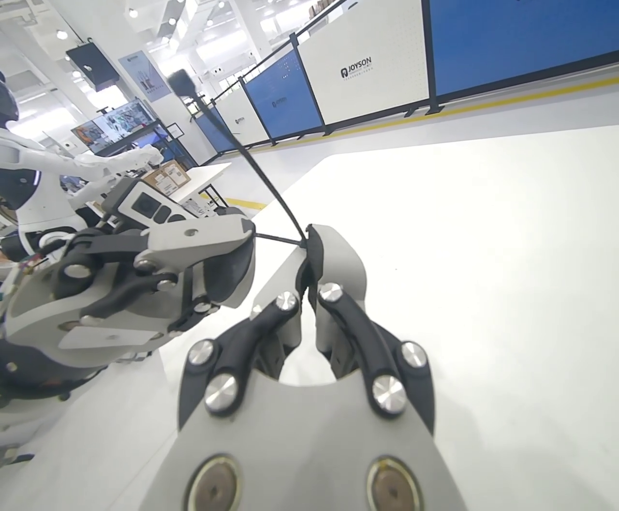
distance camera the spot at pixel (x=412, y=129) 1.974 metres.
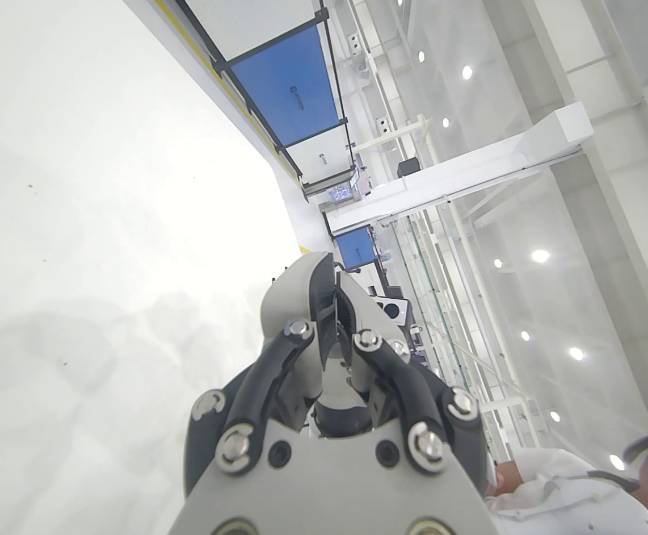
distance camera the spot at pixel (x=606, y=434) 3.085 metres.
